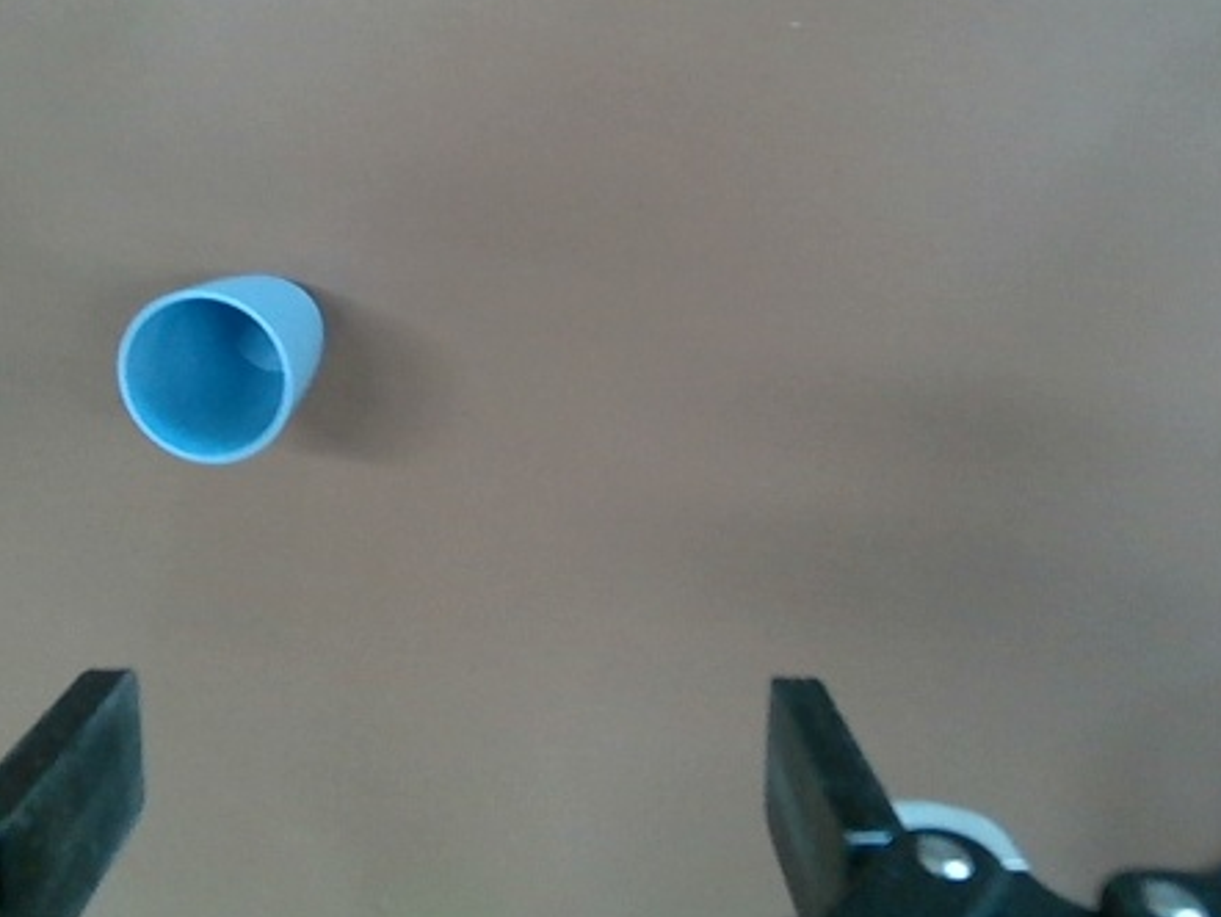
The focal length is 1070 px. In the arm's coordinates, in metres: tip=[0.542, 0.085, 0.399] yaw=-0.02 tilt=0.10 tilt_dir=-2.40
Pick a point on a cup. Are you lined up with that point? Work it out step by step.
Cup: at (216, 363)
Spot straight below the gripper: (560, 286)
Offset right in the image ≈ -0.175 m
Offset up in the image ≈ -0.035 m
Image right, in the arm's axes = (cos(yaw), sin(yaw)) = (cos(-0.02), sin(-0.02)) = (1.000, -0.020)
Image up, in the arm's axes = (-sin(yaw), cos(yaw)) = (0.020, 1.000)
Move = offset right · image right + offset up · image up = -0.175 · (1.000, -0.020) + (-0.035) · (0.020, 1.000) = (-0.176, -0.032) m
Target = tip + move = (0.542, 0.085) + (-0.176, -0.032) = (0.366, 0.053) m
Length of the move = √((-0.176)² + (-0.032)²) = 0.179 m
Lined up (within 0.02 m)? 0.179 ≥ 0.02, so no
